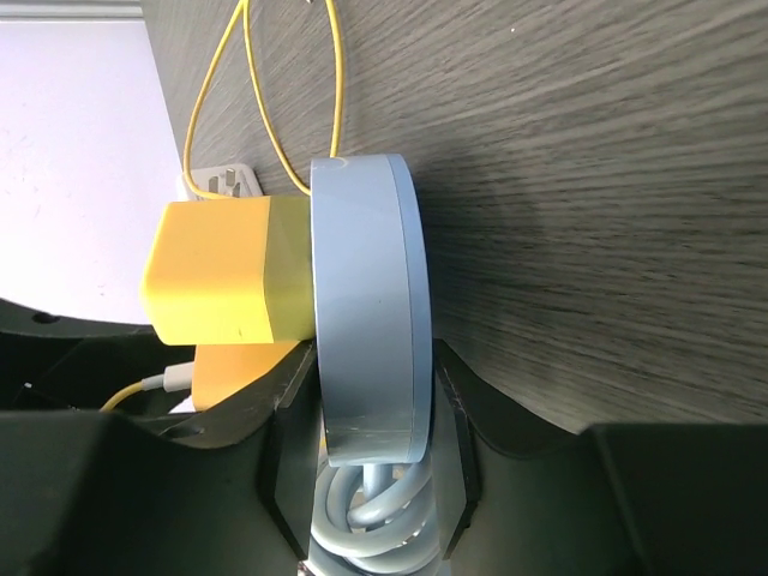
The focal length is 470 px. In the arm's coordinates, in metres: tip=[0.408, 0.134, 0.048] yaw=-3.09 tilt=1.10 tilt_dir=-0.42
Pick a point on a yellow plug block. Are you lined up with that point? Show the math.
Yellow plug block: at (228, 275)
Where the gripper would land if lowered vertically: (465, 317)
Gap right in the image: about -0.004 m
Gap up in the image: about 0.031 m
Image right, in the arm's axes = (cos(yaw), sin(yaw)) = (cos(-3.09), sin(-3.09)) = (-0.999, -0.052)
Image up, in the arm's axes = (-sin(yaw), cos(yaw)) = (0.052, -0.999)
Move = gap right * image right + gap up * image up = -0.004 * (-0.999, -0.052) + 0.031 * (0.052, -0.999) = (0.006, -0.031) m
Goal = tip + move = (0.408, 0.134) + (0.006, -0.031) = (0.414, 0.103) m
Distance to move = sqrt(0.006^2 + (-0.031)^2) = 0.032 m
Lined up (within 0.02 m)? 0.032 >= 0.02, so no
